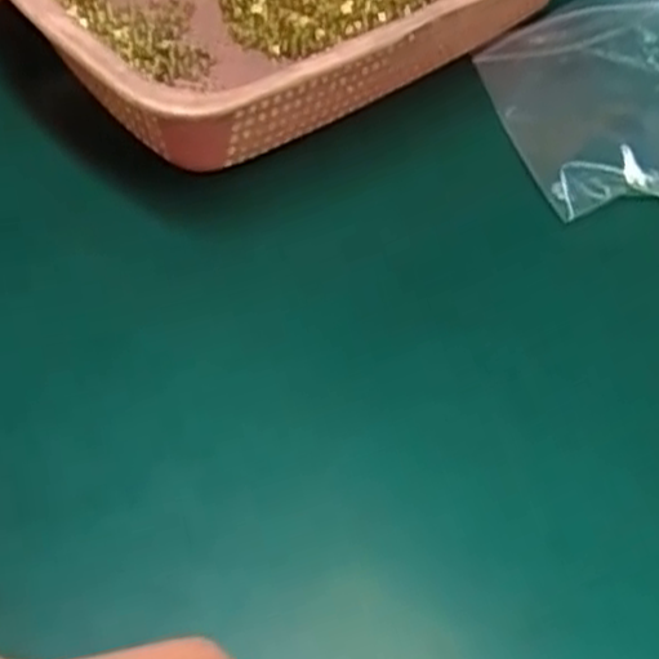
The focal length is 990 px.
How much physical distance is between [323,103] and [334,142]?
0.03 meters

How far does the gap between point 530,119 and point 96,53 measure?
0.671 ft

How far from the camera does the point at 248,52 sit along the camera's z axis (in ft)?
1.60

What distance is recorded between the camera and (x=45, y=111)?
0.56 m

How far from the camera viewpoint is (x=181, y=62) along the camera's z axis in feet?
1.54

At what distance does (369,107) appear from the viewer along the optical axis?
475 mm

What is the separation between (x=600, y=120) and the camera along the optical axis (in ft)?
1.45

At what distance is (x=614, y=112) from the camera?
0.44m

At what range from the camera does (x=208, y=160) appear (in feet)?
1.40

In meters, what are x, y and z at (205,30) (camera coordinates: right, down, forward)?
(-0.063, -0.153, 0.491)

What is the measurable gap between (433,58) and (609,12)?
3.85 inches

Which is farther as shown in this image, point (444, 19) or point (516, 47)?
point (516, 47)

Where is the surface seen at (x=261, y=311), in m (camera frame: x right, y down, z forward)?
(-0.038, -0.011, 0.548)

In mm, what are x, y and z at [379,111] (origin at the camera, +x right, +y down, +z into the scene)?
(25, -107, 477)

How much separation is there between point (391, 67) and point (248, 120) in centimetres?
7.8

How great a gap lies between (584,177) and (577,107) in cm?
5.6

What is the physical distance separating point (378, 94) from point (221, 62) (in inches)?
3.14

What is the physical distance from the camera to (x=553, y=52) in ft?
1.63

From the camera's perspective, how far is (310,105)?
43.1cm
